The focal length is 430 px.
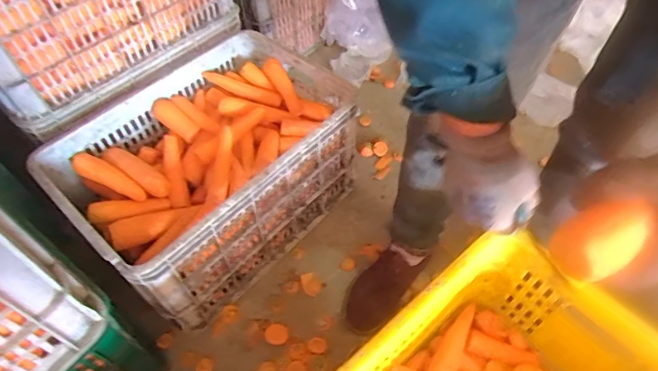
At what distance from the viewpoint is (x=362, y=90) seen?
1.253 meters

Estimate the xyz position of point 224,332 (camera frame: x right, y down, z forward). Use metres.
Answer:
(-0.210, 0.295, 0.872)

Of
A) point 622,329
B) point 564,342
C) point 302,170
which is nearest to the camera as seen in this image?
point 622,329

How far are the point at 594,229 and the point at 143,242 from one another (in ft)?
2.392

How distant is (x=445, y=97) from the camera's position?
1.219 feet

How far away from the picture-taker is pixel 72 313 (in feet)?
1.823

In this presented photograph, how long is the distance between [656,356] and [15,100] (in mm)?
1150

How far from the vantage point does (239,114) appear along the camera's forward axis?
925mm

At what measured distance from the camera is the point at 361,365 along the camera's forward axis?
1.683 ft

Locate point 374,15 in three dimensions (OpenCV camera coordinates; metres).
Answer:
(0.143, -0.534, 1.371)

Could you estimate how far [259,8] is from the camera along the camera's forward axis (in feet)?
3.749

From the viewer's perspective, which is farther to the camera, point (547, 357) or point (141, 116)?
point (141, 116)

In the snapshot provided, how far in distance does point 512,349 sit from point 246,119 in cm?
63.4

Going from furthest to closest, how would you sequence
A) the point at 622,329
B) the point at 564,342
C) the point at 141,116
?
the point at 141,116 → the point at 564,342 → the point at 622,329

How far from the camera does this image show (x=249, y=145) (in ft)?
2.854

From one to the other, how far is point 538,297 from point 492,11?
458mm

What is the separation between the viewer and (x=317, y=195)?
3.069 ft

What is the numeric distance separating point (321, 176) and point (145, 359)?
1.544 ft

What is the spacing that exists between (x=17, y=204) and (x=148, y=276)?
39.8 centimetres

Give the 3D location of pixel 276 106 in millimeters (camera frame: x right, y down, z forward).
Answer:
(-114, -169, 936)

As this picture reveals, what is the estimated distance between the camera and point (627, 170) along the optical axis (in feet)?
0.896

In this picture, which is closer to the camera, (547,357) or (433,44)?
(433,44)

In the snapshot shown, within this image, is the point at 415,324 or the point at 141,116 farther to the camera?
the point at 141,116
